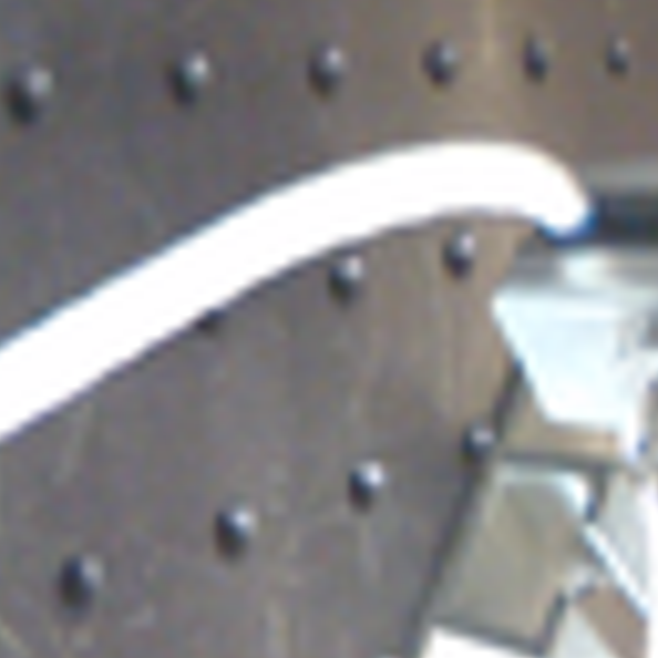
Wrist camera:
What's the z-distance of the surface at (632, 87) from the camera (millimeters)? The surface at (632, 87) sits about 213 mm away.
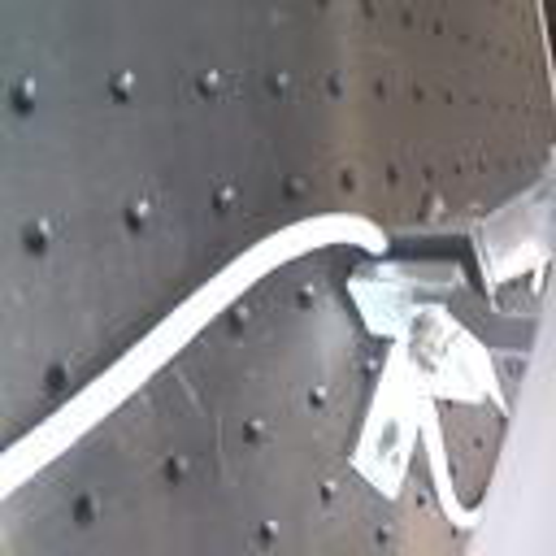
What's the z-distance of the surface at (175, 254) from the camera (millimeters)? The surface at (175, 254) sits about 114 mm away.
